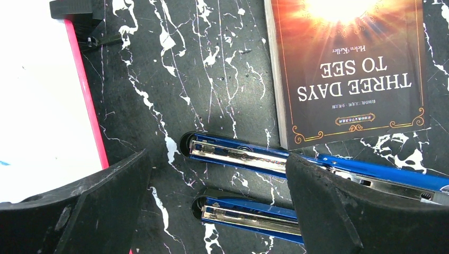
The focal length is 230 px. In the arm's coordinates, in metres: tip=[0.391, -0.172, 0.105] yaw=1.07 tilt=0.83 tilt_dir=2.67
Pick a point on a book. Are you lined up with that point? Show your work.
Book: pixel (348, 54)
Spot straight below the gripper: (219, 145)
Offset right in the picture ~ 0.120 m
Offset up in the picture ~ 0.086 m
Picture right, in the arm's axes = (cos(yaw), sin(yaw)) = (cos(1.07), sin(1.07)) = (0.480, 0.877)
Picture up, in the arm's axes = (-sin(yaw), cos(yaw)) = (-0.877, 0.480)
Move = offset right * picture right + offset up * picture up = 0.120 * (0.480, 0.877) + 0.086 * (-0.877, 0.480) = (-0.018, 0.147) m
New position = tip + move = (0.391, -0.172) + (-0.018, 0.147) = (0.373, -0.025) m
Distance to move = sqrt((-0.018)**2 + 0.147**2) = 0.148 m
Lined up (within 0.02 m)? 0.148 >= 0.02, so no
